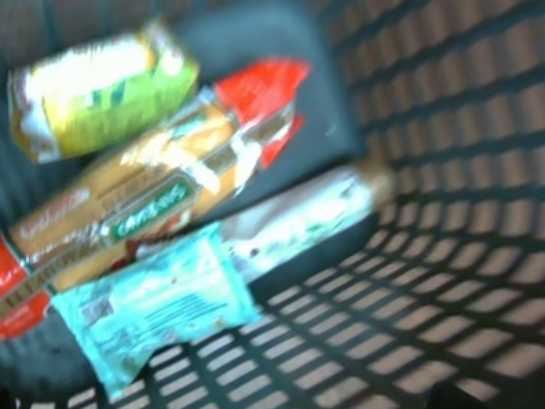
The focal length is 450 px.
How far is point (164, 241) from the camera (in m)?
0.348
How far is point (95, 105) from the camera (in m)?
0.297
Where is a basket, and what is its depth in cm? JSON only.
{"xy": [478, 291], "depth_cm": 27.3}
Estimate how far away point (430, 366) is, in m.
0.229
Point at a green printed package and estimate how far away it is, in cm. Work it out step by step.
Pixel: (165, 302)
Edges: (82, 348), (239, 276)
Size in the image = √((239 - 82)² + (348 - 276)²) = 173 px
Real size ≈ 12.4 cm
Distance = focal length × real size / size in the image = 450 × 12.4 / 173 = 32.3 cm
